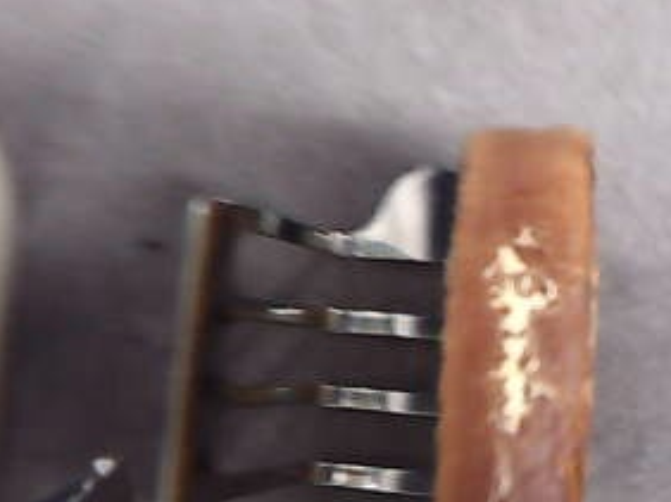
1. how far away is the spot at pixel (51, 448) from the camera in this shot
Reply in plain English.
From the viewpoint of this photo, the spot at pixel (51, 448) is 29.1 cm away.
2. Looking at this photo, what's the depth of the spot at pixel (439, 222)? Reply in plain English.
The spot at pixel (439, 222) is at a depth of 27.1 cm.
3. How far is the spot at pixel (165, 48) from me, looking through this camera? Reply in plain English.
The spot at pixel (165, 48) sits 29.6 cm from the camera.
